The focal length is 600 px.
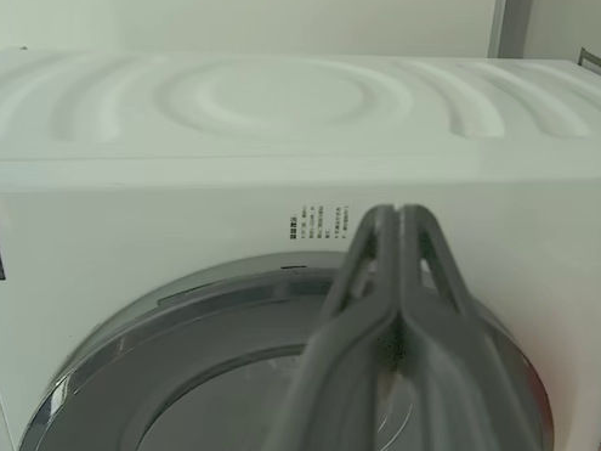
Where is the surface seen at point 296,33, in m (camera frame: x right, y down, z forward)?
(-0.004, -0.323, 0.999)

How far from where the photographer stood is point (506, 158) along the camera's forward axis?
1.573 ft

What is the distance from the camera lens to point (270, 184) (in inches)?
18.11

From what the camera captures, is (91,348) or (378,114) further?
(378,114)

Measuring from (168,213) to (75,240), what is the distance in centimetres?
7.3

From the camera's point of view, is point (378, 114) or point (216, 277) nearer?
point (216, 277)

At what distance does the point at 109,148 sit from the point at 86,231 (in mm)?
81

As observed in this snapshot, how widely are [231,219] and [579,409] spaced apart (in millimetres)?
374

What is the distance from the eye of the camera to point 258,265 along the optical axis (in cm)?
48.3

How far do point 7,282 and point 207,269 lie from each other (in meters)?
0.154

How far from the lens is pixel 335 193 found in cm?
45.9

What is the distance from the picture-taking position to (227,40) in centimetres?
100.1

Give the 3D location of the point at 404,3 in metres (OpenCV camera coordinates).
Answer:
(0.175, -0.373, 0.972)

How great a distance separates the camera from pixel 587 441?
1.828 feet

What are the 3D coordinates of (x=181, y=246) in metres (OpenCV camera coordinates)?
(-0.093, 0.016, 0.490)

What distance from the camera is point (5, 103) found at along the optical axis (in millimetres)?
637

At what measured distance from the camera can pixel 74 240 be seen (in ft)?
1.583

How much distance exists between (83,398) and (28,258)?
116mm

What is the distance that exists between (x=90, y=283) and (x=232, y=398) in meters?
0.156

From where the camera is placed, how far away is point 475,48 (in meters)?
1.003
